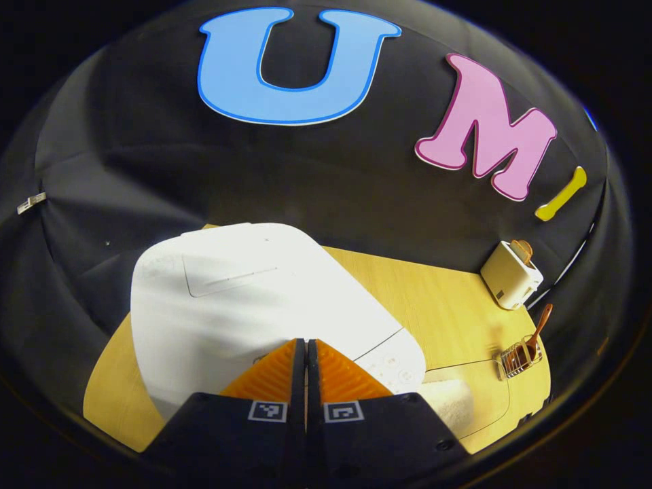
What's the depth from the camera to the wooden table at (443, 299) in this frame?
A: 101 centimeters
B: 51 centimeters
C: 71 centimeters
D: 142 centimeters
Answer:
B
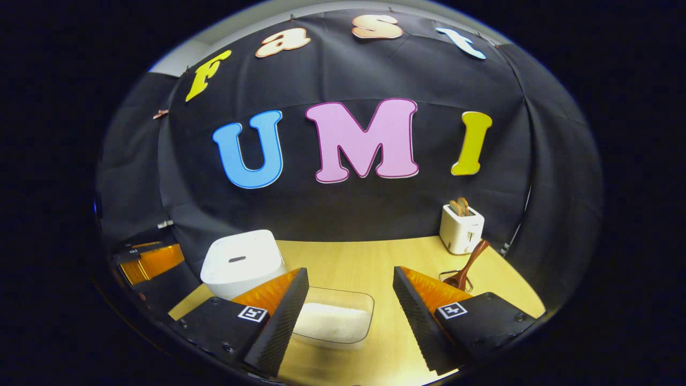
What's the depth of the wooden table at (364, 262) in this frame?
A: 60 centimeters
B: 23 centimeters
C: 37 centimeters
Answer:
A
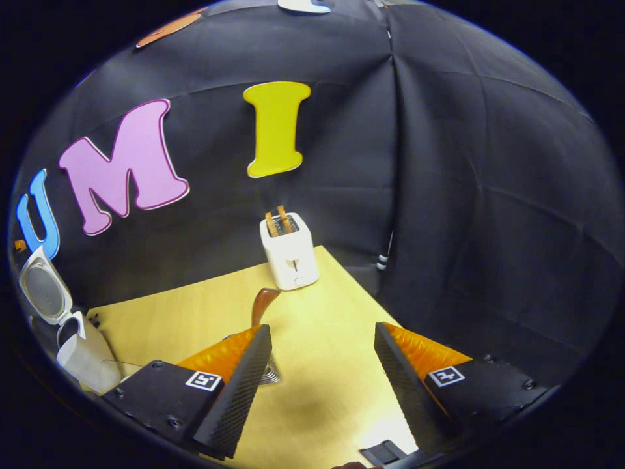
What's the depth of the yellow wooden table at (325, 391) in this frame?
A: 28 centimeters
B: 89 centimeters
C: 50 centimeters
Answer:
A
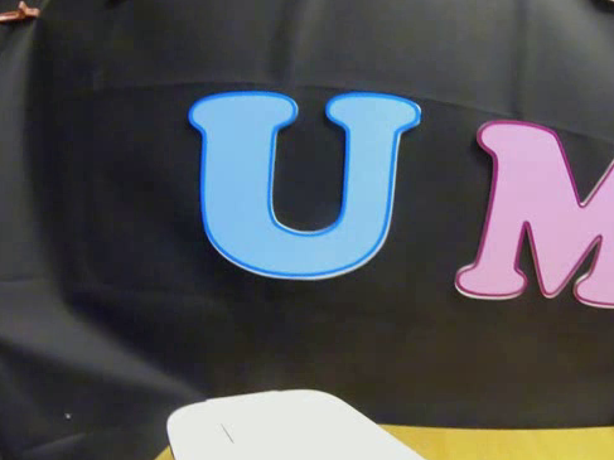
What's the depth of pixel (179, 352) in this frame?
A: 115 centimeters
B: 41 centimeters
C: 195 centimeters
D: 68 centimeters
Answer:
D
